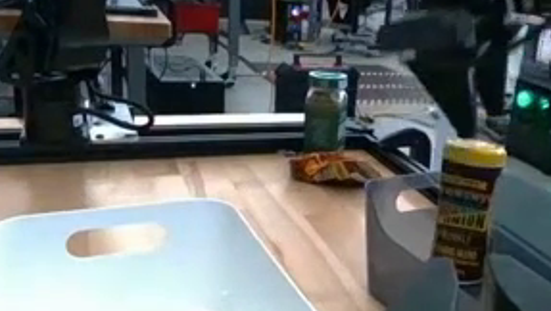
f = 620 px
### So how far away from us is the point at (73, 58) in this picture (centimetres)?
about 70.6 centimeters

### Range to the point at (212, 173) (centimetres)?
about 73.6 centimeters

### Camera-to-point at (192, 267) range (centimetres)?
about 42.4 centimeters

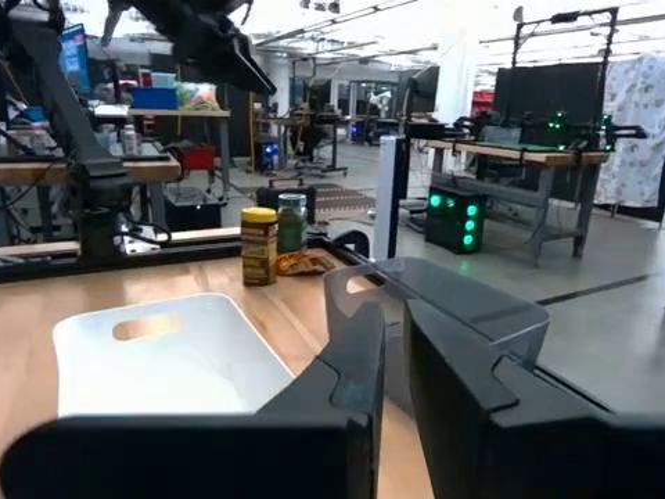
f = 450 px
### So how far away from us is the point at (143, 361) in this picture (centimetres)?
about 39.5 centimeters

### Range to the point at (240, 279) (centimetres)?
about 69.6 centimeters

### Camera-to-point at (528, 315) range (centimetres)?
about 40.8 centimeters

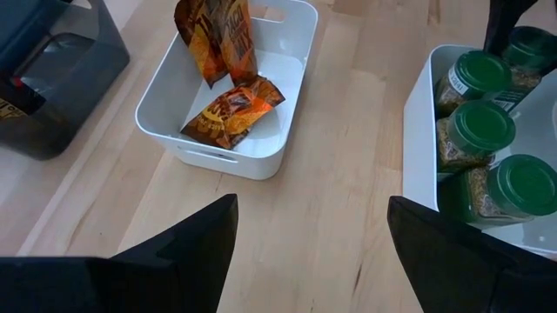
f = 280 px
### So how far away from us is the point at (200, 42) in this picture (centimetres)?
about 29.7 centimeters

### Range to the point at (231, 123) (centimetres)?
about 31.7 centimeters

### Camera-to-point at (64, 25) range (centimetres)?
about 39.3 centimeters

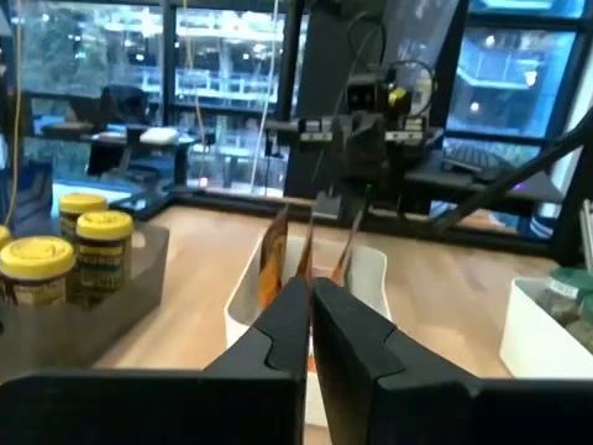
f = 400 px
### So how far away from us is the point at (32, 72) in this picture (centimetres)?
about 332.1 centimeters

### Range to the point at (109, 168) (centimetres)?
about 296.4 centimeters

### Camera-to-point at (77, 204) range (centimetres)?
about 40.0 centimeters

